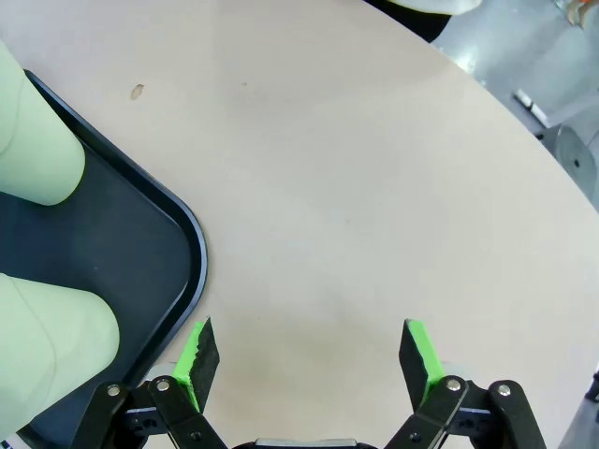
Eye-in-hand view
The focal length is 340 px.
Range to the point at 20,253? 21.9 centimeters.
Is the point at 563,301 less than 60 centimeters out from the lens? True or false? True.
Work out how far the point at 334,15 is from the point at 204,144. 19.5 centimeters.
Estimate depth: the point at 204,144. 25.8 centimeters.
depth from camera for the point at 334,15 29.7 centimeters.
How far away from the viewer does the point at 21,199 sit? 22.6 centimeters.
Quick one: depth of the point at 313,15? 29.3 centimeters.
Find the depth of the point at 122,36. 26.4 centimeters.
